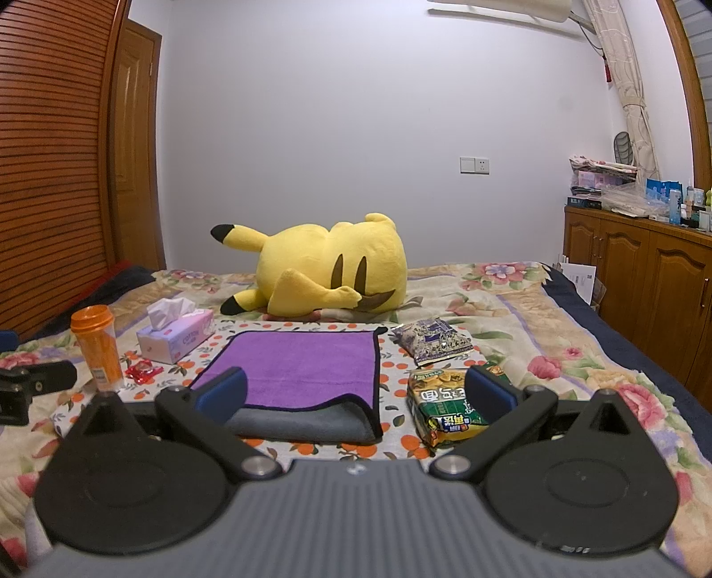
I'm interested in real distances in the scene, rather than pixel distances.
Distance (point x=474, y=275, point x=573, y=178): 123.5 centimeters.
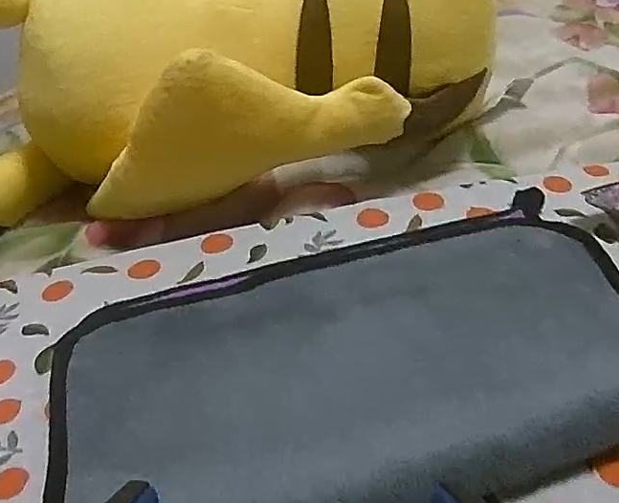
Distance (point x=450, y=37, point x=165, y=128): 23.2 centimeters.
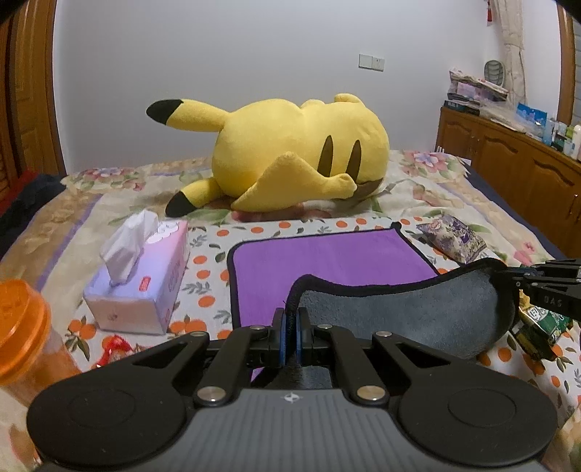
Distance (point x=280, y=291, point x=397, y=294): 15.3 centimeters.
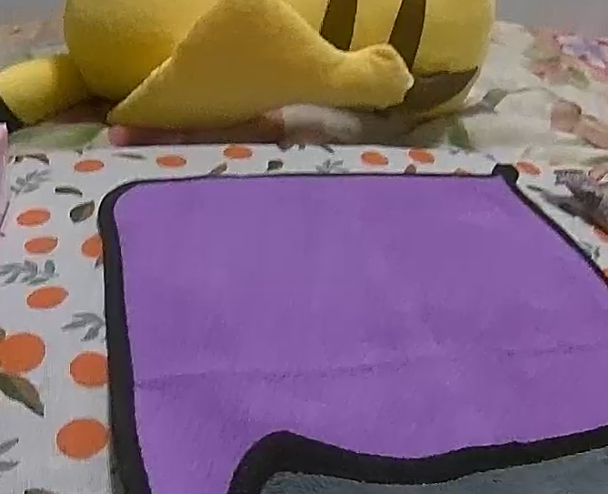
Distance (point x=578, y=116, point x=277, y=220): 51.1 centimeters.
